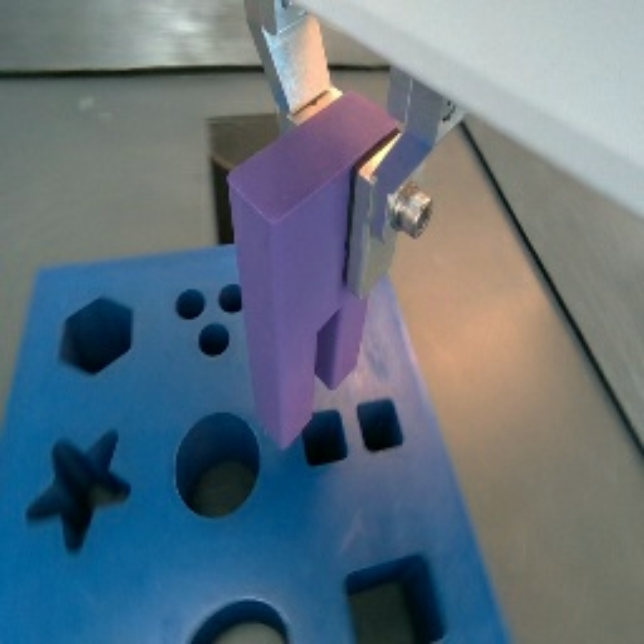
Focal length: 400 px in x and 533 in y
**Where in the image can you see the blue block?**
152,542

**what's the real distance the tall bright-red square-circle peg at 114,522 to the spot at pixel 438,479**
This photo doesn't show any tall bright-red square-circle peg.

